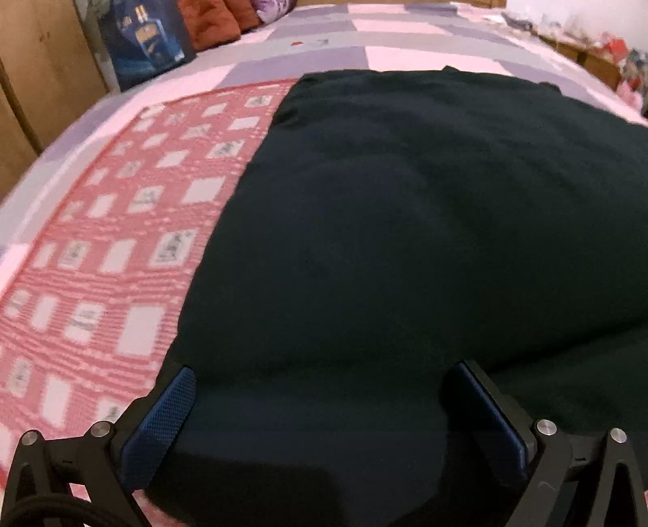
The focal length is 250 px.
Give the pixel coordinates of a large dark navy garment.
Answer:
(405, 226)

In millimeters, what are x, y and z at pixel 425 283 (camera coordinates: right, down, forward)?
(51, 7, 120)

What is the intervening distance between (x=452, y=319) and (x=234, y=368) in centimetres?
10.7

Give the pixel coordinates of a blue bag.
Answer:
(146,36)

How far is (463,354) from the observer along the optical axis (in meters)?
0.10

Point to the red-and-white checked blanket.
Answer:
(121, 251)

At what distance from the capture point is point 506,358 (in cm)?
9.8

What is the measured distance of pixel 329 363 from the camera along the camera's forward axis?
0.363 ft

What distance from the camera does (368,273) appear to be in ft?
0.41

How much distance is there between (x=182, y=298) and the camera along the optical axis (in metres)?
0.14

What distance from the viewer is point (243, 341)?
0.386ft

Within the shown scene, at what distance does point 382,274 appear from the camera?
4.90 inches

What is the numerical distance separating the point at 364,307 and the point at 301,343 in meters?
0.03

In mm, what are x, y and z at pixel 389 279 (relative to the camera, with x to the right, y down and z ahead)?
(33, 6, 123)

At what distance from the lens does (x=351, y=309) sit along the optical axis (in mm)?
119
